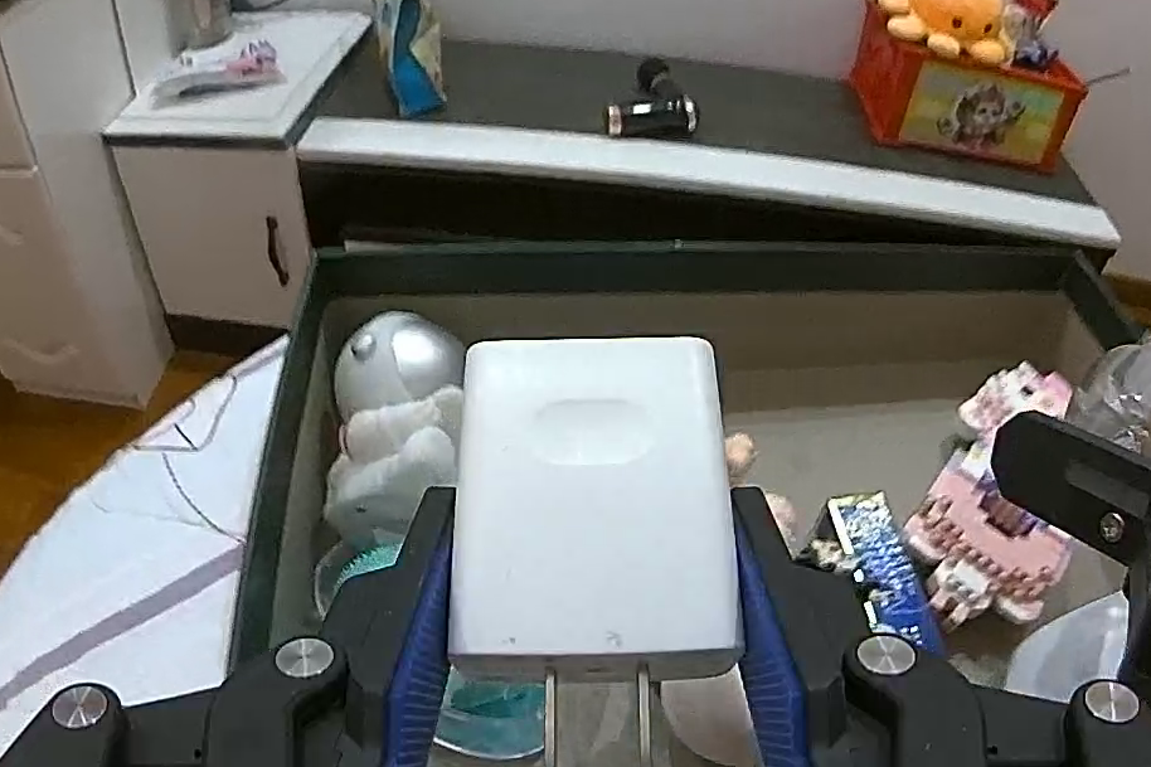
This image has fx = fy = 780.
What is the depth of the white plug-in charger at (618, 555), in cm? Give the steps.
True size ≈ 3.8 cm
Endpoints: (452, 560), (736, 553)
Size in pixels = sqrt((736 - 452)^2 + (560 - 553)^2) = 284 px
Distance = focal length * true size / size in pixels = 780 * 3.8 / 284 = 10.4 cm
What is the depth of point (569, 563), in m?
0.099
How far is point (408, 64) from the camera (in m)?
0.976
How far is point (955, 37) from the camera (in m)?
0.947
